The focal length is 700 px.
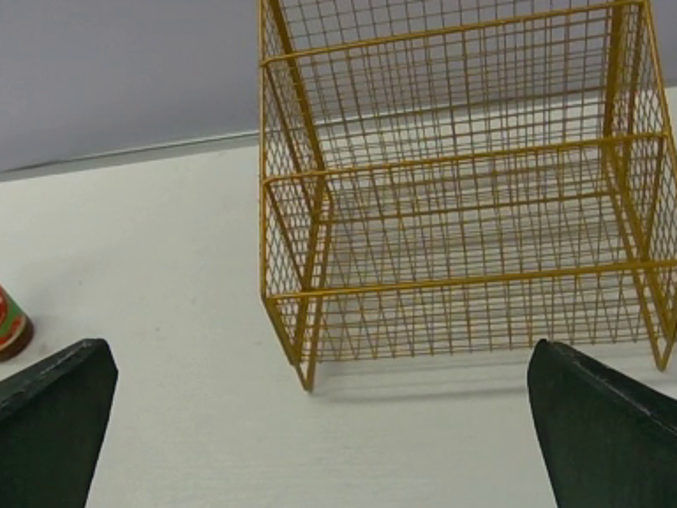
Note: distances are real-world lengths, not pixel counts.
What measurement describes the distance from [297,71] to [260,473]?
0.298m

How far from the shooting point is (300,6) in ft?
2.230

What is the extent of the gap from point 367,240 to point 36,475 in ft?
1.641

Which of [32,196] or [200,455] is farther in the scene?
[32,196]

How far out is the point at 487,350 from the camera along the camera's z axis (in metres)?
0.513

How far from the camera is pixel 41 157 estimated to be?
842 millimetres

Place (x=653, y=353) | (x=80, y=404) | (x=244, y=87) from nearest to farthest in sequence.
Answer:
(x=80, y=404) < (x=653, y=353) < (x=244, y=87)

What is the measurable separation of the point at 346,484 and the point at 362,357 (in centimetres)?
10.1

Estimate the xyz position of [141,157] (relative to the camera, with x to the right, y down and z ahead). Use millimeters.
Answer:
(-229, -112, 804)

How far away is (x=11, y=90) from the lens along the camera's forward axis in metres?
0.771

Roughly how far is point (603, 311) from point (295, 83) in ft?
0.937

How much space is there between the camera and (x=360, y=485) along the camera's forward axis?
462mm

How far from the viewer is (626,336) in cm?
49.6

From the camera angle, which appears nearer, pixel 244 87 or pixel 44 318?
pixel 44 318

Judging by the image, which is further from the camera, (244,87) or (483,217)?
(244,87)

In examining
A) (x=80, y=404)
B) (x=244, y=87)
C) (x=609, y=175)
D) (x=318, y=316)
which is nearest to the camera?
(x=80, y=404)

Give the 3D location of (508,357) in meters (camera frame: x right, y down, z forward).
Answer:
(0.123, 0.075, 0.506)

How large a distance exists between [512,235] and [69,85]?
20.01 inches

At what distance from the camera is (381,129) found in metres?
0.718

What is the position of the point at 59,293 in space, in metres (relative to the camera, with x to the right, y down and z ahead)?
(-0.267, 0.038, 0.653)

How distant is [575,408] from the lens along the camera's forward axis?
0.395 ft

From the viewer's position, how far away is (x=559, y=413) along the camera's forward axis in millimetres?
129

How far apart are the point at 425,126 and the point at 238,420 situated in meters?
0.363
